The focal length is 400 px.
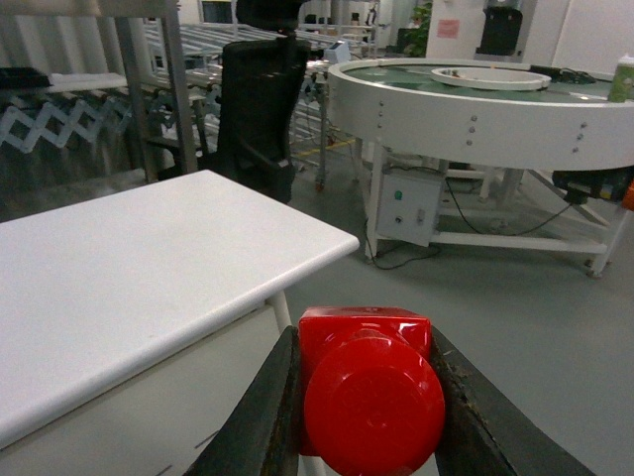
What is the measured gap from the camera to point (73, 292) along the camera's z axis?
553 millimetres

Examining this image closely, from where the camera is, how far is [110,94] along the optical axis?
1714 millimetres

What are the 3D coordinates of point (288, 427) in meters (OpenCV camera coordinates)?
(-0.007, 0.036, 0.079)

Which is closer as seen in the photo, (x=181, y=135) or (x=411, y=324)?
(x=411, y=324)

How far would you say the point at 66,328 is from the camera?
489 mm

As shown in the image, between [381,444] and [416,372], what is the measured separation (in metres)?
0.014

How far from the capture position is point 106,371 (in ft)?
1.420

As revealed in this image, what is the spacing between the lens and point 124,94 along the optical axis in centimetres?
174.6

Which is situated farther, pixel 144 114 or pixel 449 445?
pixel 144 114

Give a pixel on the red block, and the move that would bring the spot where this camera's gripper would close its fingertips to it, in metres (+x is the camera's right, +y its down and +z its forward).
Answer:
(367, 398), offset (-0.001, 0.004, -0.030)

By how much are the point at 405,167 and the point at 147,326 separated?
1.586 meters

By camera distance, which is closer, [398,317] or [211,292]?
[398,317]

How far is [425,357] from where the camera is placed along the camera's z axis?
3.51 inches

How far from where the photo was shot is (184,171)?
132.0cm

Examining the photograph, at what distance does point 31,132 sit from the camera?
1.508 metres

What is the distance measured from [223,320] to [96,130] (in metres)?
1.516

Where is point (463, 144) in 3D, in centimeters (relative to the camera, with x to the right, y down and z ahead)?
(54.9, -40.3, 155.1)

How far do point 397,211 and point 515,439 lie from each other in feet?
6.051
